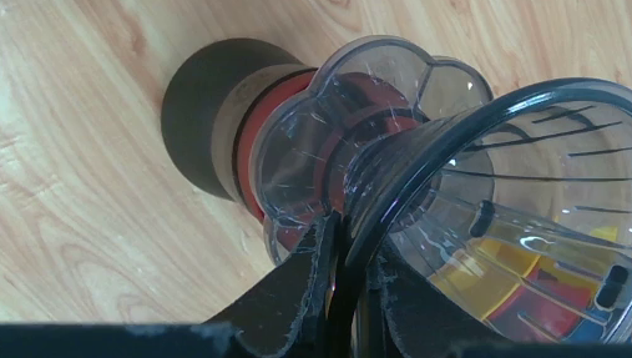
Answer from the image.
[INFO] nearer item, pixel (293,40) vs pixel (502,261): pixel (502,261)
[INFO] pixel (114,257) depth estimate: 12 inches
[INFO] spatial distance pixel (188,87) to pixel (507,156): 7 inches
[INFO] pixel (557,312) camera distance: 6 inches
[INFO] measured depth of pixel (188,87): 11 inches
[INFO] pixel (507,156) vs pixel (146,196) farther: pixel (146,196)
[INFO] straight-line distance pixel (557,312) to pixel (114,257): 9 inches
